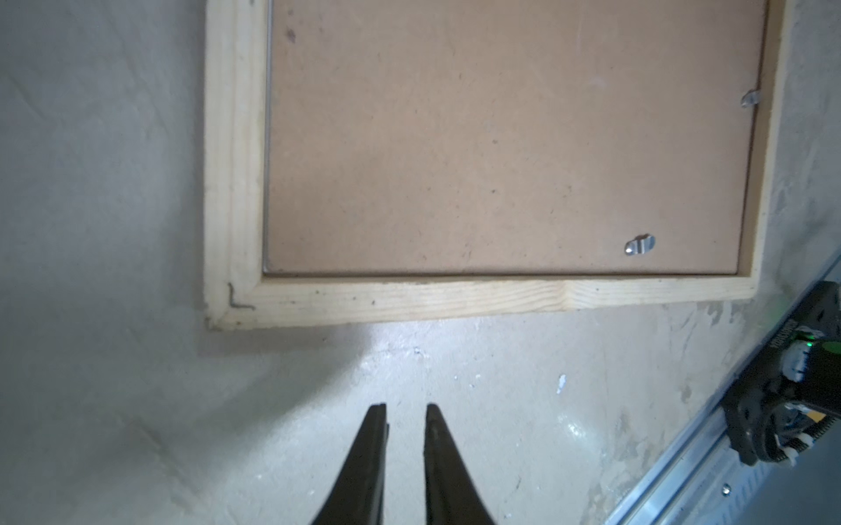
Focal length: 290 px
lateral correction for the brown backing board seen at <500, 136> - right
the brown backing board seen at <500, 136> depth value - 13.4 centimeters
the brown backing board seen at <500, 136> vertical displacement from gripper boresight, wrist camera - up by 7.3 centimeters
